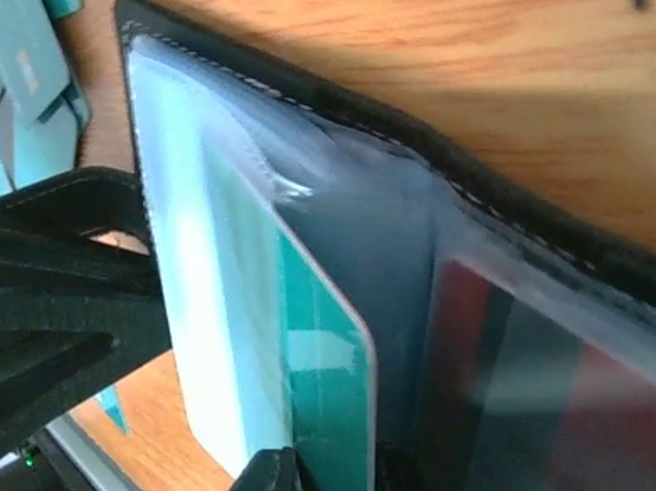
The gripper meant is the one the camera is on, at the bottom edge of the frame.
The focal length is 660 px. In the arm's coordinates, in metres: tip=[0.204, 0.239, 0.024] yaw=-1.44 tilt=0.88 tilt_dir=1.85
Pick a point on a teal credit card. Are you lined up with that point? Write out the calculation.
Teal credit card: at (300, 337)
Going straight down, the gripper lands at: (330, 483)
Offset right in the picture ≈ -0.005 m
Offset up in the picture ≈ 0.025 m
Picture right, in the arm's axes = (cos(yaw), sin(yaw)) = (cos(-1.44), sin(-1.44)) = (0.130, -0.991)
Picture up, in the arm's axes = (-sin(yaw), cos(yaw)) = (0.991, 0.130)
Move = offset right × picture right + offset up × picture up = -0.005 × (0.130, -0.991) + 0.025 × (0.991, 0.130) = (0.024, 0.008) m
Target = tip + move = (0.204, 0.239) + (0.024, 0.008) = (0.228, 0.247) m
Distance to move = √(0.024² + 0.008²) = 0.025 m
Lined up (within 0.02 m)? 0.025 ≥ 0.02, so no
